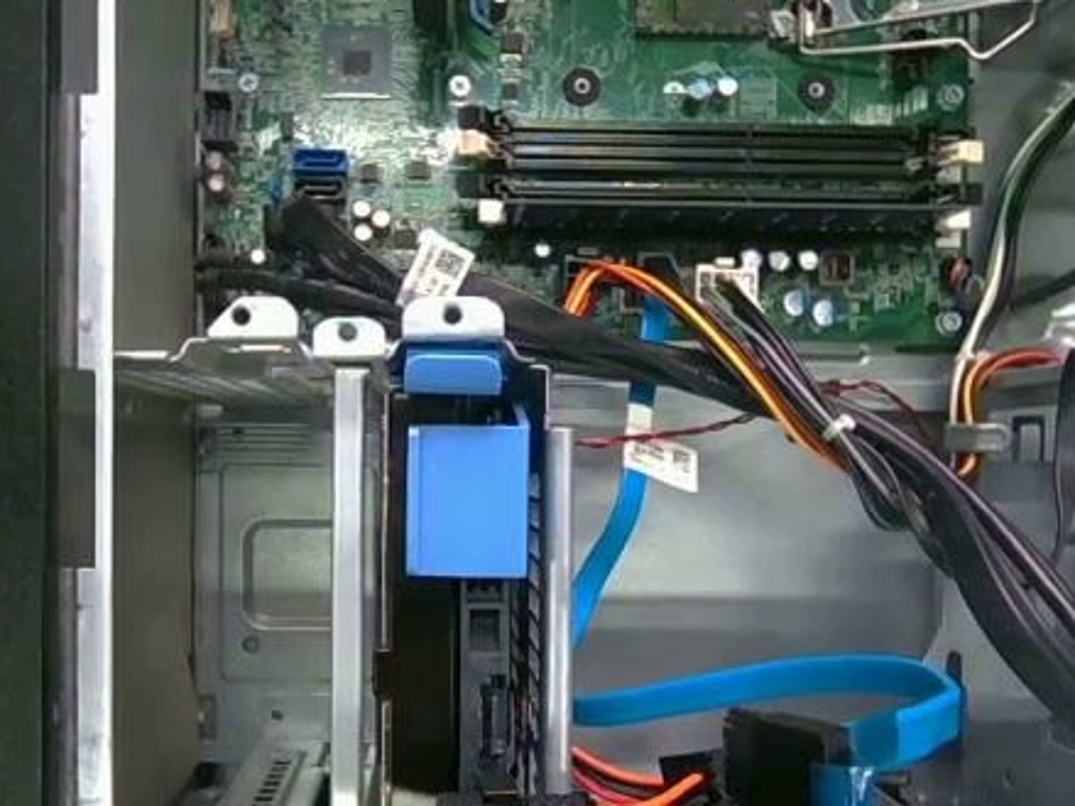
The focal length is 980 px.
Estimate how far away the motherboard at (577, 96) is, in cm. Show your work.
True size: about 24.5 cm
Edges: (205, 83), (971, 110)
Apparent size = sqrt((971 - 205)^2 + (110 - 83)^2) = 766 px
Distance = focal length * true size / apparent size = 980 * 24.5 / 766 = 31.3 cm
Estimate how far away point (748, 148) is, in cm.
30.4
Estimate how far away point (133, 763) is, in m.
0.24
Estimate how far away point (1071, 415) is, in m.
0.25
